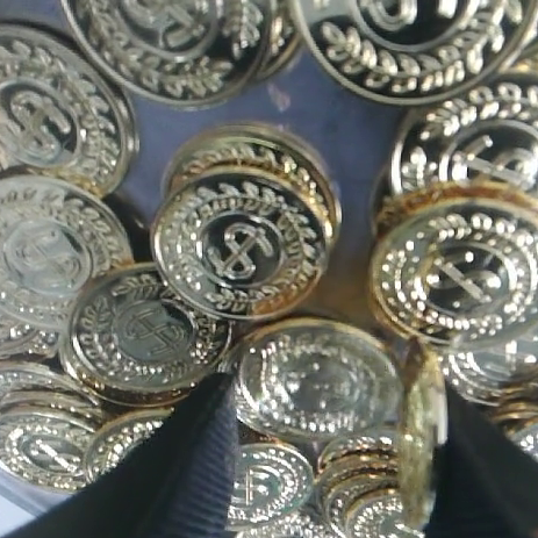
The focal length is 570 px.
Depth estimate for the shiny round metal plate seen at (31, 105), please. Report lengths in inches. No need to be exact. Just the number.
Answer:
4
